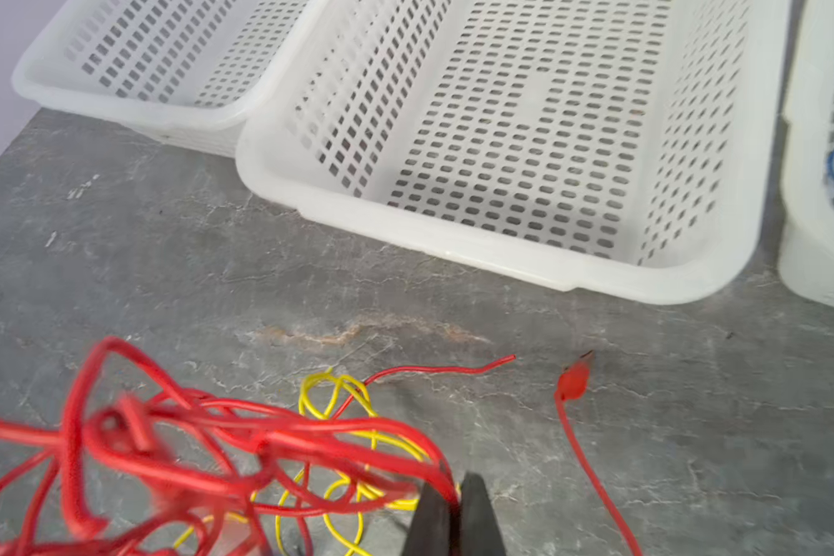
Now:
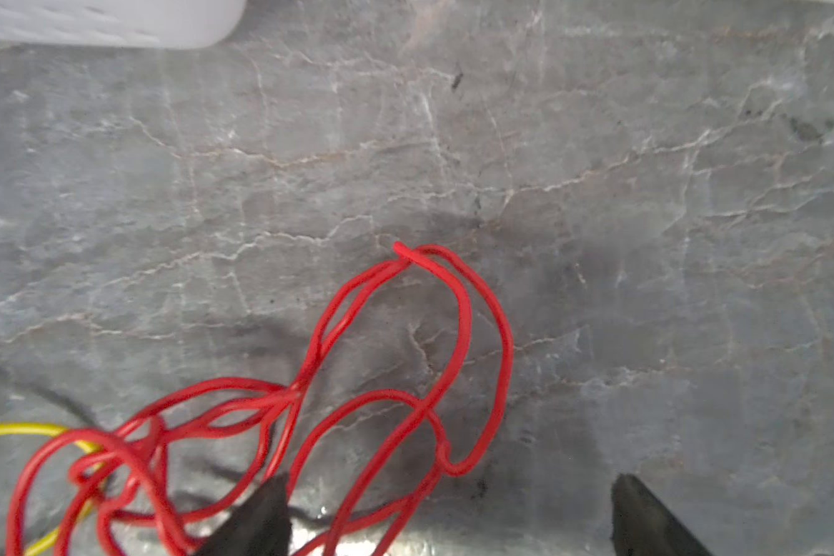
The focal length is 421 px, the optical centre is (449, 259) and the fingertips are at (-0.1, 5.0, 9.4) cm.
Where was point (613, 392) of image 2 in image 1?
[820, 546]
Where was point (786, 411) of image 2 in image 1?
out of view
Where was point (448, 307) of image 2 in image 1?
[713, 456]
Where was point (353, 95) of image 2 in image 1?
[669, 328]
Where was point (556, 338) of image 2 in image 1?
[781, 498]
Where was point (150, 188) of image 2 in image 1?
[558, 345]
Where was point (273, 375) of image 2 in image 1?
[608, 458]
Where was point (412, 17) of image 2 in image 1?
[707, 298]
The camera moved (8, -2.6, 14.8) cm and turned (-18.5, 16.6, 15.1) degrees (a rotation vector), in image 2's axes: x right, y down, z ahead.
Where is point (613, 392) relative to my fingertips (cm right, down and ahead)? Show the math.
Same point in image 1: (820, 546)
Lens distortion: small, but non-square pixels can throw off triangulation
Depth by eye ~ 12.4 cm
Right of the camera ~ 4.8 cm
Down from the camera ~ 3.7 cm
Offset = (right, down, depth) - fingertips = (4.8, 3.7, 12.4) - (-0.1, 5.0, 9.4) = (4.9, -1.3, 3.0) cm
Between the fingers? no
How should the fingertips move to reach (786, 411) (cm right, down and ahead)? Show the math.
Same point in image 1: out of view, so can't triangulate
Depth by eye ~ 12.4 cm
Right of the camera ~ 9.9 cm
Down from the camera ~ 4.2 cm
Offset = (right, down, depth) - fingertips = (9.9, 4.2, 12.4) - (-0.1, 5.0, 9.4) = (10.0, -0.8, 3.0) cm
Between the fingers? no
